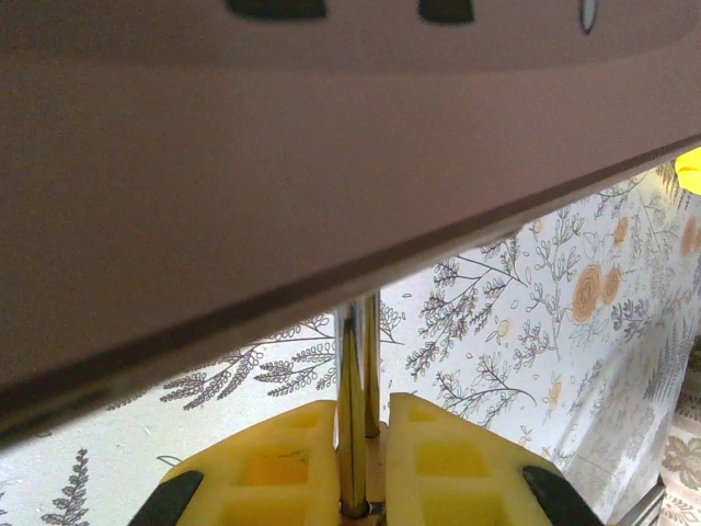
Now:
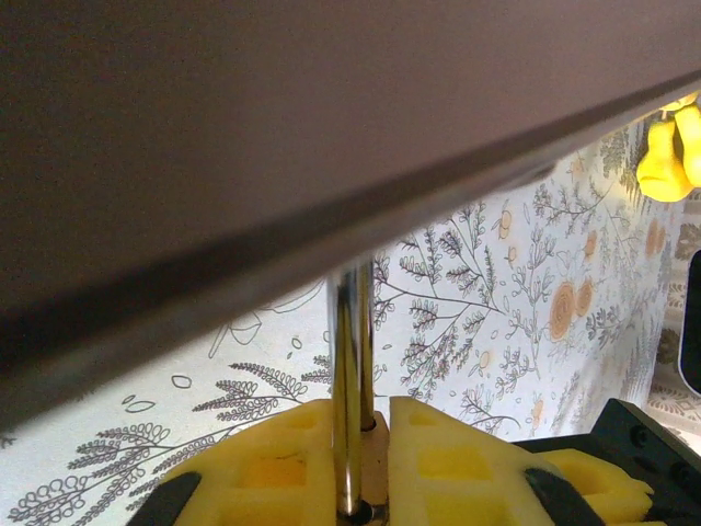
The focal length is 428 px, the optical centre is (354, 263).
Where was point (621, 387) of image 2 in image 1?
[647, 387]
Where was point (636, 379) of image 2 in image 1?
[664, 382]
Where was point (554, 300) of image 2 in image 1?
[579, 282]
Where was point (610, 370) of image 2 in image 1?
[635, 366]
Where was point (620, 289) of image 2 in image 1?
[651, 284]
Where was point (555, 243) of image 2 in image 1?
[583, 223]
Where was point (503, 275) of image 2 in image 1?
[526, 246]
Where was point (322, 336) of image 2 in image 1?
hidden
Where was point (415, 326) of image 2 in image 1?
[436, 280]
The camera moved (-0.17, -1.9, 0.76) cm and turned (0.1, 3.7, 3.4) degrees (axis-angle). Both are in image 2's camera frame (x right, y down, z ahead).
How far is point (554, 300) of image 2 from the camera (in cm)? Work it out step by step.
Match in image 1: (579, 282)
Lens distortion: small
With the camera's turn undone = (579, 282) rotated by (-0.1, -3.7, -3.4) degrees = (546, 270)
Disparity in y = 270 - 300 = -30 px
Pixels from centre = 270 - 263 = 7 px
Depth = (focal length × move down - pixels from centre × move ahead) / disparity = (428 × (-1.9) - 7 × 0.76) / (-30) = (-813.2 - 5.32) / (-30) = -818.52 / (-30) = 27.3 cm
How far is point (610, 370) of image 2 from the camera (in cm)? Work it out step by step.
Match in image 1: (635, 366)
Lens distortion: small
With the camera's turn undone = (635, 366) rotated by (-0.1, -3.7, -3.4) degrees = (602, 347)
Disparity in y = 347 - 370 = -23 px
Pixels from centre = 347 - 263 = 84 px
Depth = (focal length × move down - pixels from centre × move ahead) / disparity = (428 × (-1.9) - 84 × 0.76) / (-23) = (-813.2 - 63.84) / (-23) = -877.04 / (-23) = 38.1 cm
